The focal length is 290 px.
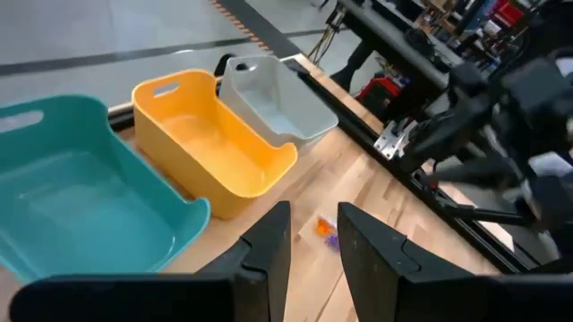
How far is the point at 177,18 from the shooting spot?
2.330m

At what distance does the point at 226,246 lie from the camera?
1.188ft

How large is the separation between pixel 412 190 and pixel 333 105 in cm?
27.0

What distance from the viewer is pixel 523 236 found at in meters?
2.773

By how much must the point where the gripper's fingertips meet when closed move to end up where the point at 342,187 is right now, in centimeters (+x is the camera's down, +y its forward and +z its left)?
(2.5, 43.9, -9.1)

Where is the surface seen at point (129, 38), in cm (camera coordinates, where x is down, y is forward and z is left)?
(-82.2, 188.9, 104.9)

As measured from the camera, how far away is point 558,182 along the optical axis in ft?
0.782

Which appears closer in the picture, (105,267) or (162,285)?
(162,285)

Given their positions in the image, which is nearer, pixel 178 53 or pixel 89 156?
pixel 89 156

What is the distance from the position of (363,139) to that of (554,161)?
1.391 ft

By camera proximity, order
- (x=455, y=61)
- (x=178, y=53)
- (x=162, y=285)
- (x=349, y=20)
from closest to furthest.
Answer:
(x=162, y=285) < (x=349, y=20) < (x=455, y=61) < (x=178, y=53)

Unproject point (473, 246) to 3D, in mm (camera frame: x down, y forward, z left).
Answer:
(183, 637, -408)

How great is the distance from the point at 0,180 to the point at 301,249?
345 millimetres

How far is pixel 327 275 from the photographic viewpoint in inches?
16.02

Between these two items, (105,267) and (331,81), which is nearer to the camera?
(105,267)

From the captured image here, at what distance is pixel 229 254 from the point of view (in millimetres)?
66

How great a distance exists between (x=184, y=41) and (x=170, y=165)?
212.2 centimetres

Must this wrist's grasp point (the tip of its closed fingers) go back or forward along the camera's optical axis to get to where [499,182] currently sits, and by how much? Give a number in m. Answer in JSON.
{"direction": "forward", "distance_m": 0.168}

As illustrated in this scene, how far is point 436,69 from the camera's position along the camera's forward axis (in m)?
0.905

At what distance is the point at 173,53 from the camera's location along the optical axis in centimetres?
201.2

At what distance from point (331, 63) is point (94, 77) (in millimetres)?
2269

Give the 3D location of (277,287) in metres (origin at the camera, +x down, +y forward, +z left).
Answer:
(0.029, 0.069, 0.003)

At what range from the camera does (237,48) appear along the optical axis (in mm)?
2457

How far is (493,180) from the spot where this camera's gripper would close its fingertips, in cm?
25.5

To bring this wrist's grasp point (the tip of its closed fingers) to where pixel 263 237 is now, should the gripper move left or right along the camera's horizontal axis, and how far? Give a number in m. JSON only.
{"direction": "left", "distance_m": 0.017}

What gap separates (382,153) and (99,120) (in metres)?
0.547

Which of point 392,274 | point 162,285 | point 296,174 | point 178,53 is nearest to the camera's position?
point 162,285
